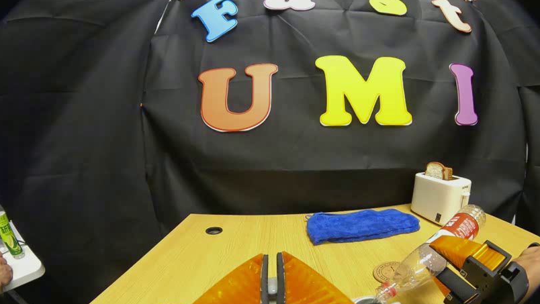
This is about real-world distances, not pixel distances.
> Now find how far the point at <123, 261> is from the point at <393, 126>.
1.147m
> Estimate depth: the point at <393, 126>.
0.653m
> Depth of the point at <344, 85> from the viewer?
0.683m
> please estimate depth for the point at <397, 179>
0.658m
